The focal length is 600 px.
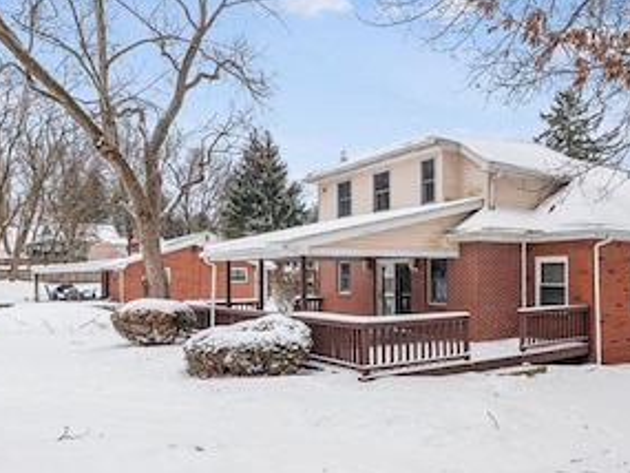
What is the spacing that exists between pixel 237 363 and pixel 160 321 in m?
5.44

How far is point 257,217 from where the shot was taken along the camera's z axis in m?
35.9

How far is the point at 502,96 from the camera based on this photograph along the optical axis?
244 inches

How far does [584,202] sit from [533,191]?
5.50 ft

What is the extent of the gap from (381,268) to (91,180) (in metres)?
36.3

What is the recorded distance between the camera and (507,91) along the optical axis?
616 centimetres

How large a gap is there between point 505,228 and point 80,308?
2162 cm

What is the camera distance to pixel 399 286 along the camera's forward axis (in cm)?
1730

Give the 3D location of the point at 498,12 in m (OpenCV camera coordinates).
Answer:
(1.80, -2.16, 5.73)

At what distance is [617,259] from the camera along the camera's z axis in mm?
13317

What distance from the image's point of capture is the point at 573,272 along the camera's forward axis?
44.9ft

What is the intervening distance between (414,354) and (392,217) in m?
3.50

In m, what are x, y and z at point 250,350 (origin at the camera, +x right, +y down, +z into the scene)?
(-1.01, 2.07, 11.30)

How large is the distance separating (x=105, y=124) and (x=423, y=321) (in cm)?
1212

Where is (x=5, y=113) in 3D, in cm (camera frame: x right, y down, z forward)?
(-1800, -728, 4382)

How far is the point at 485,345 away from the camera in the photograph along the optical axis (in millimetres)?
13565

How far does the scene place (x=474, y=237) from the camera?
13918 mm

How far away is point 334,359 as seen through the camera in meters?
11.9
